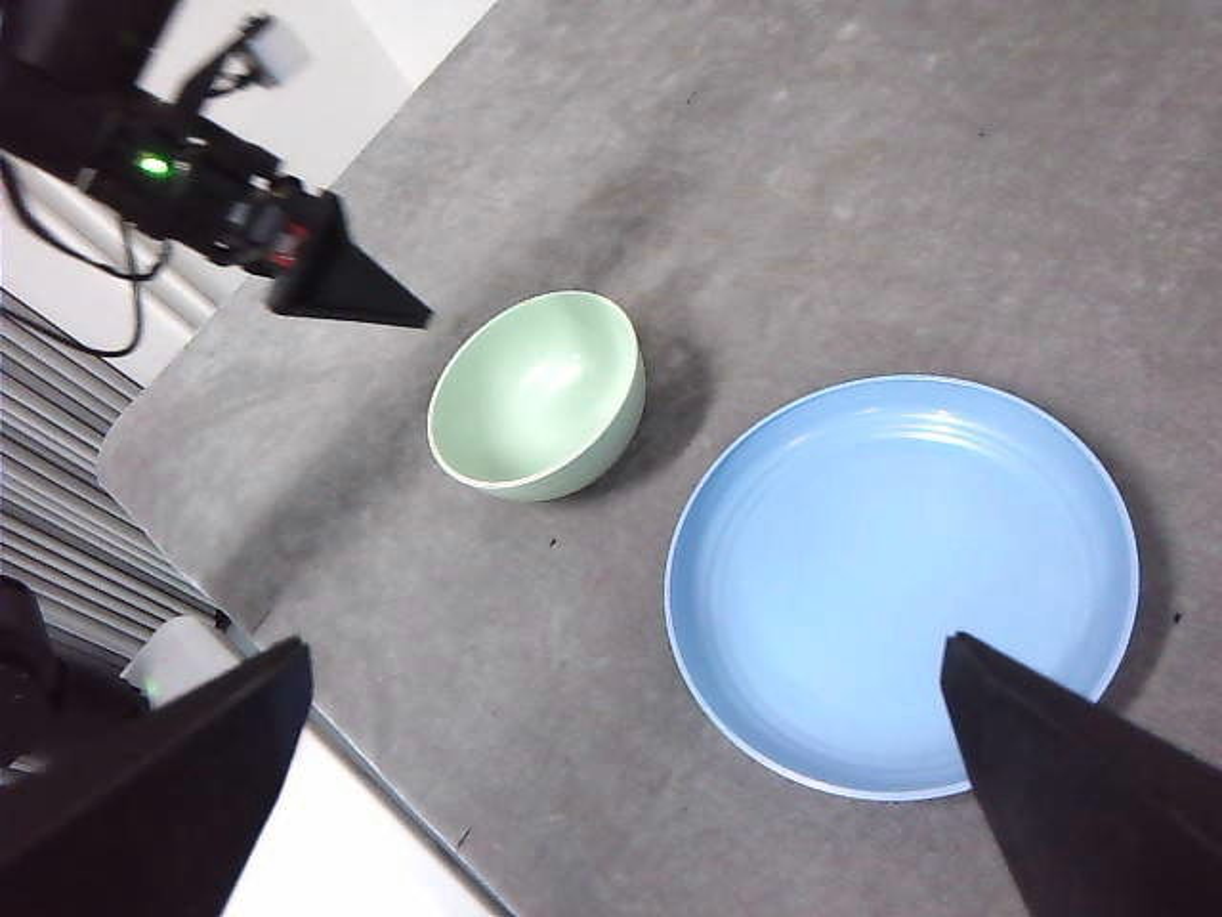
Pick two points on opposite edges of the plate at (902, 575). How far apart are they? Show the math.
Actual size ≈ 19.6 cm
Edge pixels: (707, 714), (1088, 448)
Size in the image = √((1088 - 707)² + (714 - 448)²) = 465 px
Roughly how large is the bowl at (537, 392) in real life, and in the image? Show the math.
Actual size ≈ 13.3 cm
Edge pixels: (460, 482), (627, 316)
Size in the image = √((627 - 460)² + (482 - 316)²) = 235 px
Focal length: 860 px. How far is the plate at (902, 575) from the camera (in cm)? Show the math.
Distance = focal length · actual size / size in the image = 860 · 19.6 / 465 = 36.2 cm
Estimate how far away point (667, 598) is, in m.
0.41
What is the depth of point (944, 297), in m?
0.46
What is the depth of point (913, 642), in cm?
37.2
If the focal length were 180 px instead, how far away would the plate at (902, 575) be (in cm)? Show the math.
Distance = focal length · actual size / size in the image = 180 · 19.6 / 465 = 7.6 cm
